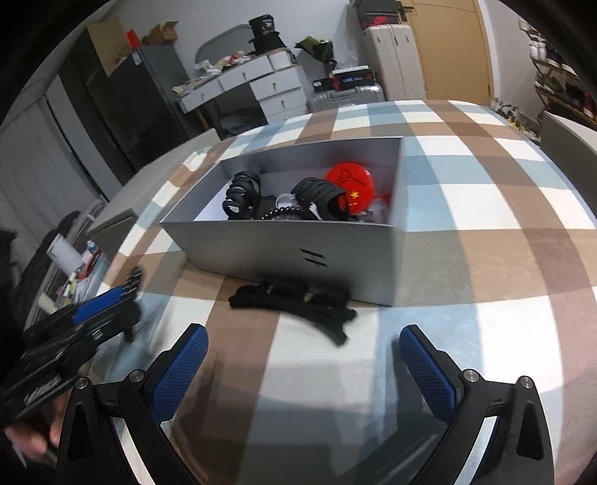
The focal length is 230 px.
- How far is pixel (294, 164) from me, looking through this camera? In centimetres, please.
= 18.7
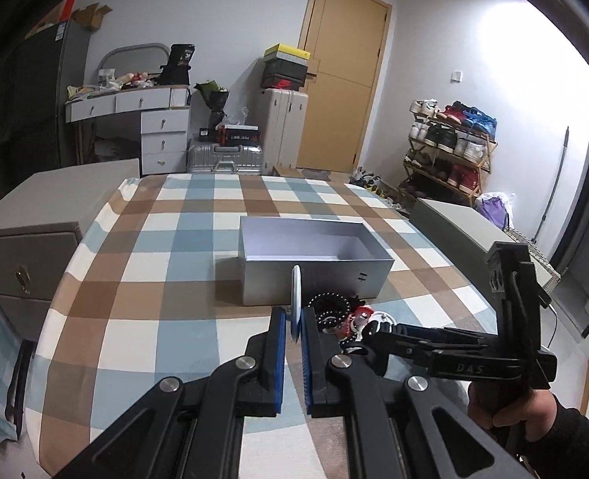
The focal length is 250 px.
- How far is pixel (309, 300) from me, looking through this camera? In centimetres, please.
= 27.3
